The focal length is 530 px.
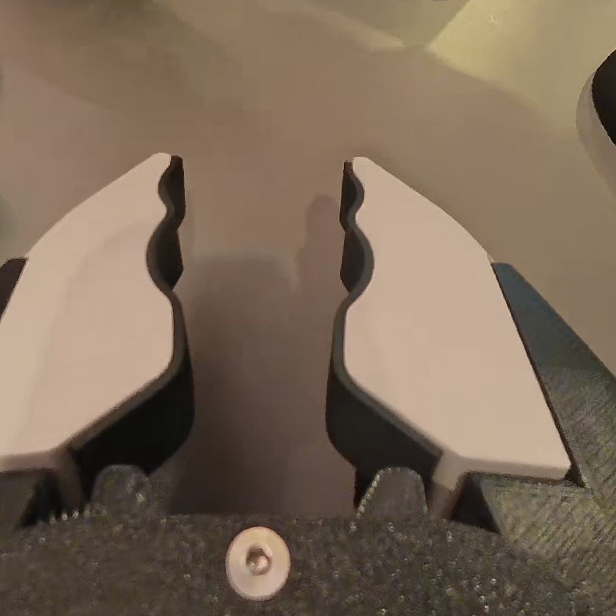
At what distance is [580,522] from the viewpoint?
6.5cm

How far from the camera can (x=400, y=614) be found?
5.4cm

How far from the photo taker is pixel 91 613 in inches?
2.00

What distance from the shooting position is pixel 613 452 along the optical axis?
7.1 cm

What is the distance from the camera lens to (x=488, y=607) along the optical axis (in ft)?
0.18

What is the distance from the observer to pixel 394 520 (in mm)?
59

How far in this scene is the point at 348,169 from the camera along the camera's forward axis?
11.7 cm

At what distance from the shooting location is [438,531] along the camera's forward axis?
59mm

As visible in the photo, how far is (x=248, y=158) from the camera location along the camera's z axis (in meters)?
0.19

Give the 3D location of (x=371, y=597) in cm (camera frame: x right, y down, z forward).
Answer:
(0.5, 2.4, 5.4)
